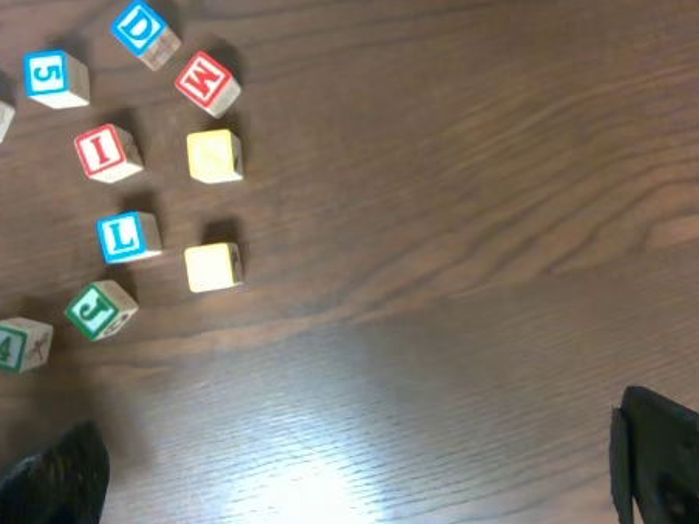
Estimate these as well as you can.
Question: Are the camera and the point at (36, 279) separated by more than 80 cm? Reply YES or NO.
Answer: NO

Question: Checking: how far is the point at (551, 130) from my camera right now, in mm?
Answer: 368 mm, roughly.

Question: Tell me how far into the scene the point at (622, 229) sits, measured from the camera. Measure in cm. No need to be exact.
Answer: It's roughly 37 cm from the lens.

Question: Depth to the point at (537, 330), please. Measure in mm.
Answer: I'd estimate 371 mm.

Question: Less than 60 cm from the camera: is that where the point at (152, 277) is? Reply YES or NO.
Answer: YES

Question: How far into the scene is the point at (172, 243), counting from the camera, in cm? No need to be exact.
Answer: Roughly 38 cm from the viewpoint.

